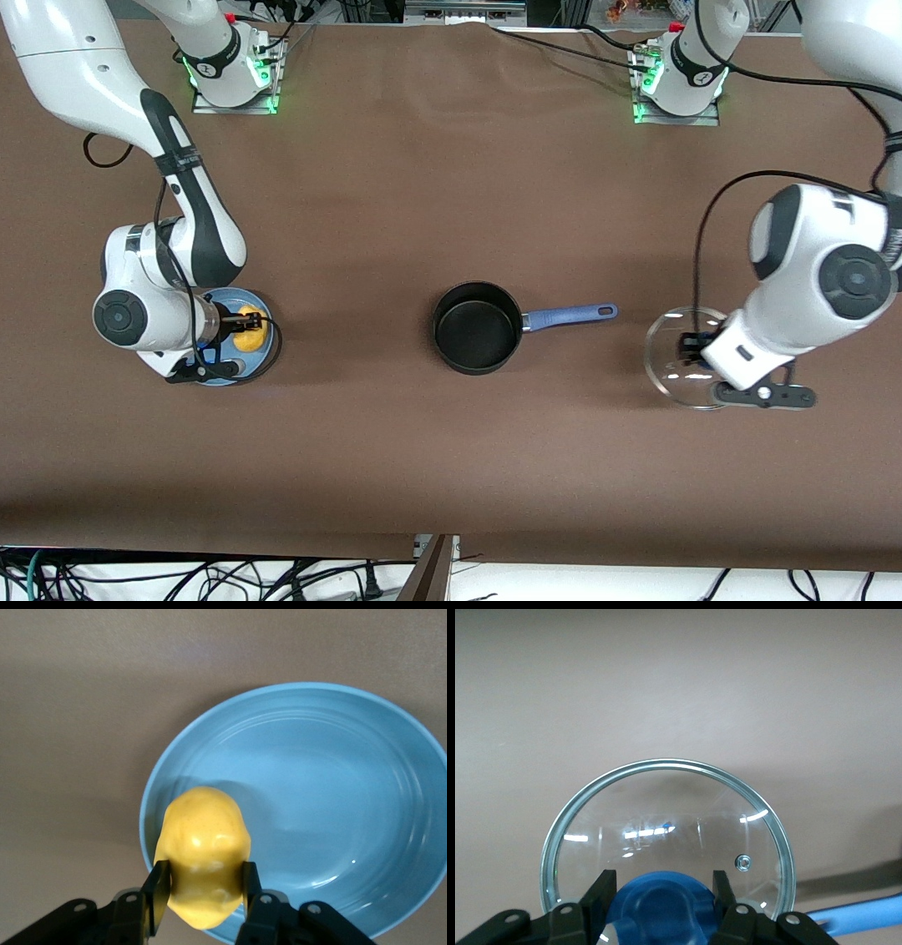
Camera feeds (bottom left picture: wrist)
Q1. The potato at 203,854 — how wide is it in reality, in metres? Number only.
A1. 0.053

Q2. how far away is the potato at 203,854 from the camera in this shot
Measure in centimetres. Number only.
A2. 14.3

